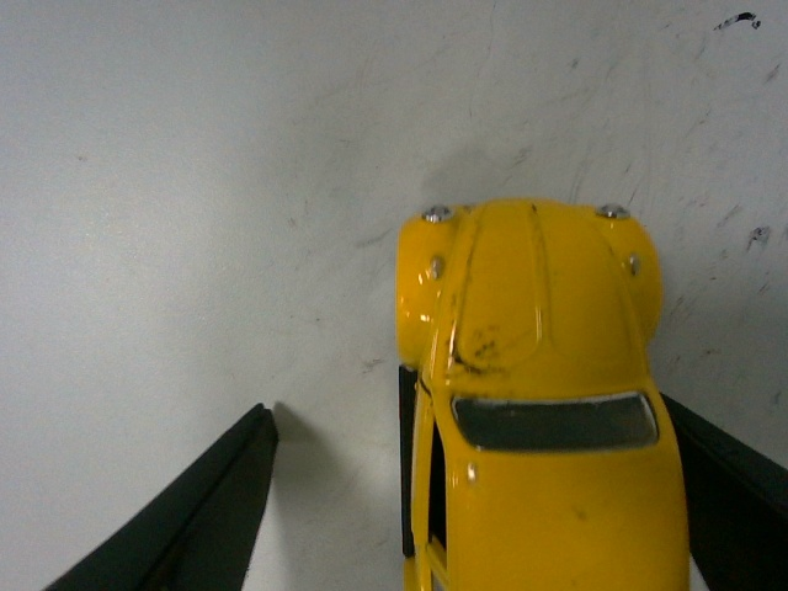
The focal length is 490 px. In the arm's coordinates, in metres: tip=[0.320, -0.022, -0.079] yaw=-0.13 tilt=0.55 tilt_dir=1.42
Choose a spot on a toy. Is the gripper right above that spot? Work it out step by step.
Toy: at (528, 369)
Spot straight below the gripper: (432, 411)
Gap right in the picture ~ 0.012 m
Gap up in the picture ~ 0.012 m
Picture right, in the arm's axes = (cos(yaw), sin(yaw)) = (cos(-0.13), sin(-0.13)) = (0.992, -0.130)
Picture up, in the arm's axes = (-sin(yaw), cos(yaw)) = (0.130, 0.992)
Move = gap right * picture right + gap up * picture up = 0.012 * (0.992, -0.130) + 0.012 * (0.130, 0.992) = (0.013, 0.010) m
Target = tip + move = (0.320, -0.022) + (0.013, 0.010) = (0.333, -0.012) m
Distance to move = sqrt(0.013**2 + 0.010**2) = 0.016 m
Lined up (within 0.02 m)? 0.016 < 0.02, so yes
